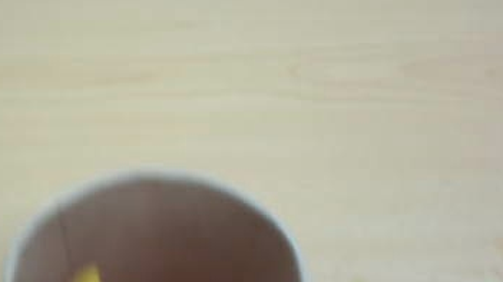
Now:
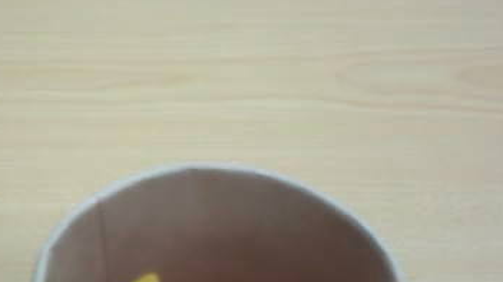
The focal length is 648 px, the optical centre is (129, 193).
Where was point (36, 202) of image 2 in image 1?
[14, 199]
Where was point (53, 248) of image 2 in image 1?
[20, 248]
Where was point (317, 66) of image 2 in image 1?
[274, 64]
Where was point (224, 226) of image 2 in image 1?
[167, 225]
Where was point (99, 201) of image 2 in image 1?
[59, 207]
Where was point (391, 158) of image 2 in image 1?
[338, 151]
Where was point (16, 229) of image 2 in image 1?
out of view
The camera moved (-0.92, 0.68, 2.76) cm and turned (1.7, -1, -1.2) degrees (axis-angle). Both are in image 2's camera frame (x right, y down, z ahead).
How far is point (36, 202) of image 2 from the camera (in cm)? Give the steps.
Match in image 1: (14, 199)
Lens distortion: small
Without the rotation = (14, 199) rotated by (-1.7, 1, 1.2) degrees = (25, 216)
Disparity in y = 216 - 202 = 14 px
Pixels from centre = 216 - 193 = 23 px
Depth = (focal length * move down - pixels from centre * move ahead) / disparity = (648 * 0.68 - 23 * 2.76) / 14 = (440.64 - 63.48) / 14 = 377.16 / 14 = 26.9 cm
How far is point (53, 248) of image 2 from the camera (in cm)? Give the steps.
Match in image 1: (20, 248)
Lens distortion: small
Without the rotation = (20, 248) rotated by (-1.7, 1, 1.2) degrees = (30, 265)
Disparity in x = 30 - 53 = -23 px
Pixels from centre = 30 - 129 = -99 px
Depth = (focal length * move right - pixels from centre * move ahead) / disparity = (648 * (-0.92) - (-99) * 2.76) / (-23) = (-596.16 - (-273.24)) / (-23) = -322.92 / (-23) = 14.0 cm
